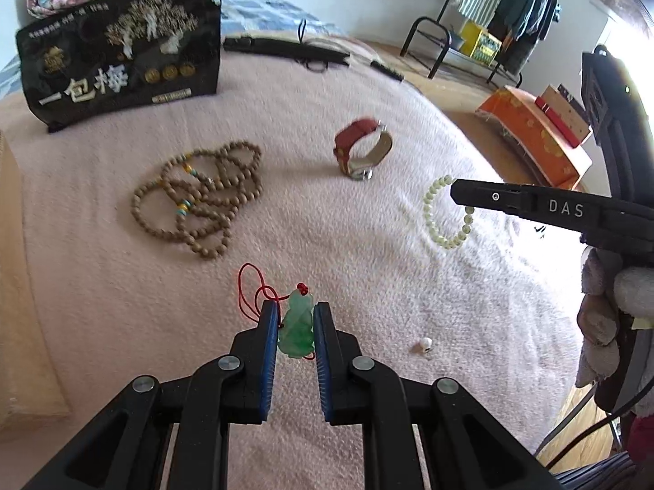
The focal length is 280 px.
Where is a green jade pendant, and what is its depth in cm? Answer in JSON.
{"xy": [296, 332], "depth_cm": 11.9}
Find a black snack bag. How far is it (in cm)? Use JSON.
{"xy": [143, 47], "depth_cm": 20.8}
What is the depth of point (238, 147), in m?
0.247
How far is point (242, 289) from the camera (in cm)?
18.1
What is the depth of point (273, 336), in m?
0.098
